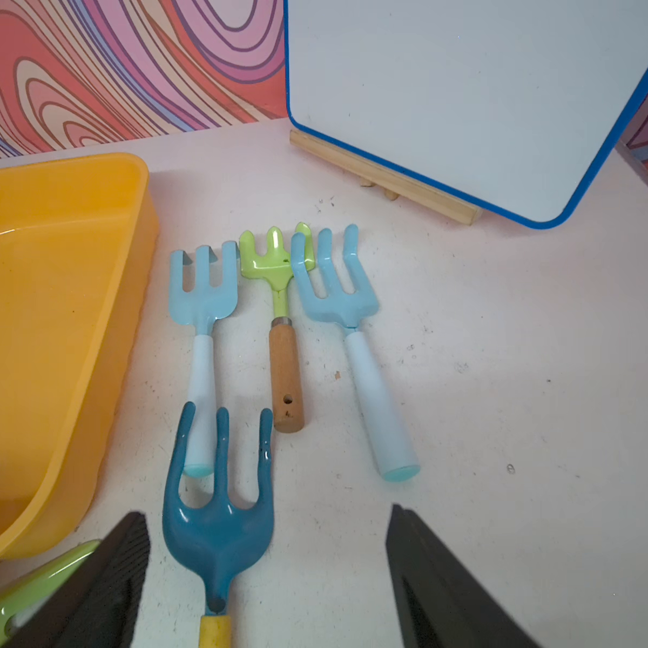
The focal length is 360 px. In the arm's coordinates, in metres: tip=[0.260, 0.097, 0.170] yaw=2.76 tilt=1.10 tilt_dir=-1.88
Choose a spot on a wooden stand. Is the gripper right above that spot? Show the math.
Wooden stand: at (375, 174)
Spot straight below the gripper: (307, 575)
Gap right in the image ≈ 0.082 m
Gap up in the image ≈ 0.309 m
Image right, in the arm's axes = (cos(yaw), sin(yaw)) = (cos(2.76), sin(2.76)) = (-0.928, 0.372)
Image up, in the arm's axes = (-sin(yaw), cos(yaw)) = (-0.372, -0.928)
Move = gap right · image right + gap up · image up = 0.082 · (-0.928, 0.372) + 0.309 · (-0.372, -0.928) = (-0.191, -0.256) m
Goal = tip + move = (0.260, 0.097) + (-0.191, -0.256) = (0.069, -0.159) m
Distance to move = √((-0.191)² + (-0.256)²) = 0.319 m
Lined up (within 0.02 m)? 0.319 ≥ 0.02, so no
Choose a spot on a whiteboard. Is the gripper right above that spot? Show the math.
Whiteboard: at (486, 95)
Spot straight below the gripper: (307, 575)
Gap right in the image ≈ 0.149 m
Gap up in the image ≈ 0.269 m
Image right, in the arm's axes = (cos(yaw), sin(yaw)) = (cos(2.76), sin(2.76)) = (-0.928, 0.372)
Image up, in the arm's axes = (-sin(yaw), cos(yaw)) = (-0.372, -0.928)
Move = gap right · image right + gap up · image up = 0.149 · (-0.928, 0.372) + 0.269 · (-0.372, -0.928) = (-0.238, -0.194) m
Goal = tip + move = (0.260, 0.097) + (-0.238, -0.194) = (0.022, -0.097) m
Distance to move = √((-0.238)² + (-0.194)²) = 0.307 m
Lined up (within 0.02 m)? 0.307 ≥ 0.02, so no
